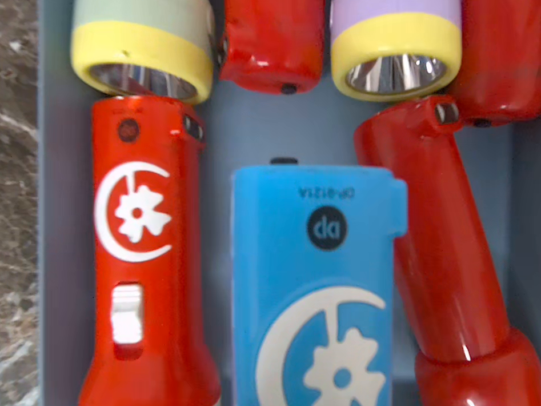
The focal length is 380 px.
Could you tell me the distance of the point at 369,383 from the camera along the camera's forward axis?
0.225 ft

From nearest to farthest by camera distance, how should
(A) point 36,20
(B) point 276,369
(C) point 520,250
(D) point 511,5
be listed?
(B) point 276,369 < (D) point 511,5 < (C) point 520,250 < (A) point 36,20

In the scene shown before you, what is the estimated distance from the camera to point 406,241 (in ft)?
0.440

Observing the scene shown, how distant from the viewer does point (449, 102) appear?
0.432 feet

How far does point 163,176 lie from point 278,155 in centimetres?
5.0

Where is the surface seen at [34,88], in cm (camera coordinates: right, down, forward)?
(-9.8, -4.4, 17.8)

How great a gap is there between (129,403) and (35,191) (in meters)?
0.098

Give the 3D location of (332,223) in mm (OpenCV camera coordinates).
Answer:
(12, 4, 69)

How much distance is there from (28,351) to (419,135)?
0.182m

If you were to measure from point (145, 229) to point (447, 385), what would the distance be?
0.117m

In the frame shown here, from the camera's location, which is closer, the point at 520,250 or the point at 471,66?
the point at 471,66

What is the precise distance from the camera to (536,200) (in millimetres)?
146

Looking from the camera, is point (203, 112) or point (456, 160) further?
point (203, 112)

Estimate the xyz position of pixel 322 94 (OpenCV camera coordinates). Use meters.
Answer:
(0.023, -0.043, 0.165)

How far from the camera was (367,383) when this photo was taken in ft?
0.224

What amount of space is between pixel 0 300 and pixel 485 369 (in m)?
0.197

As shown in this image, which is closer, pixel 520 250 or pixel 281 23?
pixel 281 23

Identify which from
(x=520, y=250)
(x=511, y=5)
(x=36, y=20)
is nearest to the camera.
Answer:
(x=511, y=5)

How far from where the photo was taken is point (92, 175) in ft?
0.494

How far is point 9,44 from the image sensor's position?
179mm

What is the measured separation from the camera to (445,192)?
12.9cm

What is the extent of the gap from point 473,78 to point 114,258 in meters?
0.139

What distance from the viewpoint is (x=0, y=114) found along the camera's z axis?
0.178 meters
